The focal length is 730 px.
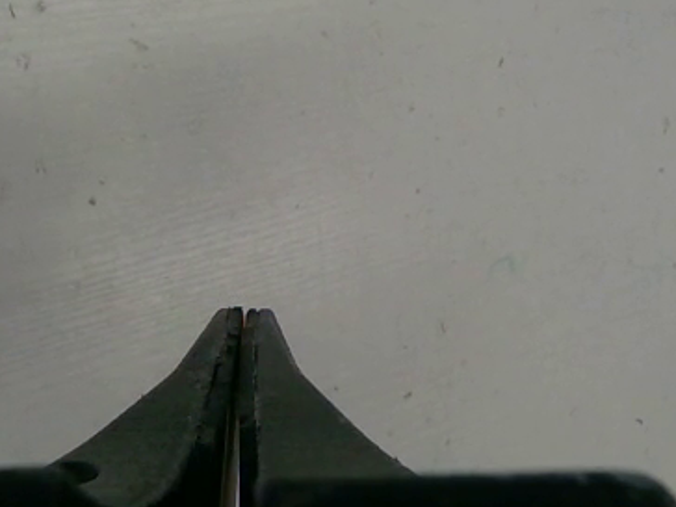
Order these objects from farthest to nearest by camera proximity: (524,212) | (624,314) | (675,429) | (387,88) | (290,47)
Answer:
(675,429) > (624,314) > (524,212) > (387,88) > (290,47)

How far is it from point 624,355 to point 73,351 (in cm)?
25.1

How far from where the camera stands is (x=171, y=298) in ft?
0.765

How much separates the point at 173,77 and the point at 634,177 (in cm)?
21.4

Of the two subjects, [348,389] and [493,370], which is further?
[493,370]

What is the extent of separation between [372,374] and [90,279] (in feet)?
0.373

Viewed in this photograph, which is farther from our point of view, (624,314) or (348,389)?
(624,314)

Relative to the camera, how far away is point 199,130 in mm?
226

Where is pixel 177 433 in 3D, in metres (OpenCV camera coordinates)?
(-0.019, 0.021, 0.084)

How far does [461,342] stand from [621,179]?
0.345ft

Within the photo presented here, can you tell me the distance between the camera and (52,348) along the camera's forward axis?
0.217 meters

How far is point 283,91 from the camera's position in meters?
0.237

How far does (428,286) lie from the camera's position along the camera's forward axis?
284 millimetres

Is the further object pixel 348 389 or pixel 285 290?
pixel 348 389

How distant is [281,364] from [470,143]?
0.621 ft

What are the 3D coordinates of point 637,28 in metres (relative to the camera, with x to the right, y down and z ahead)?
(0.128, -0.097, 0.312)

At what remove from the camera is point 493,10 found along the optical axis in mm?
272

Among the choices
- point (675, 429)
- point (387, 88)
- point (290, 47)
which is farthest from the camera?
point (675, 429)

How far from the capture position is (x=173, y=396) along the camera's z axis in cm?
9.7

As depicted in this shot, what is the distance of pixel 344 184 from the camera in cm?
25.6

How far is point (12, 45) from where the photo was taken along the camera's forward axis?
19.3 centimetres

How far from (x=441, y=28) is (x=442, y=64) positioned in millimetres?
13

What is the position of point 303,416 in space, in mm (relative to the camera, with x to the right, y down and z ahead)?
(-4, 20, 90)
